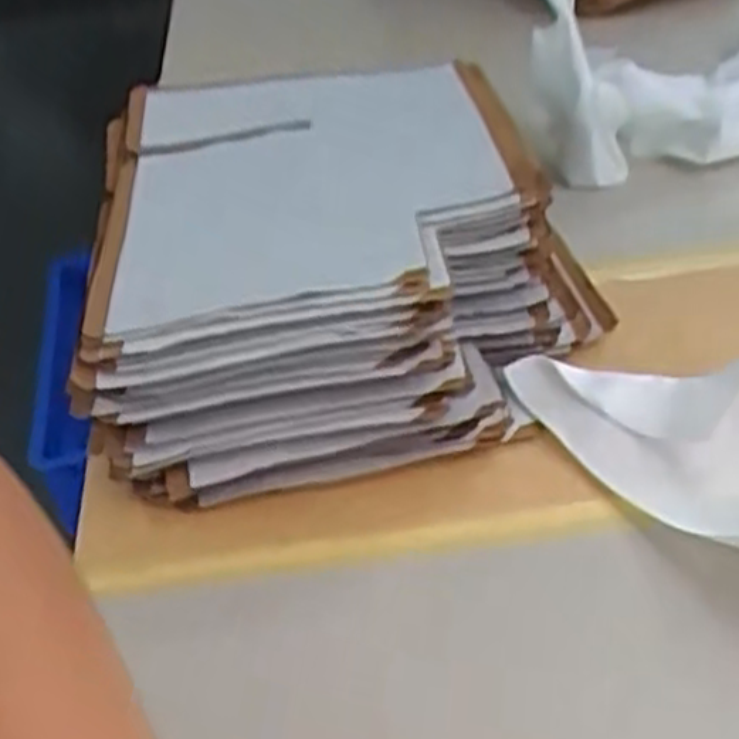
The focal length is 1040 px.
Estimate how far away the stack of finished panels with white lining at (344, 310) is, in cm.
51.9
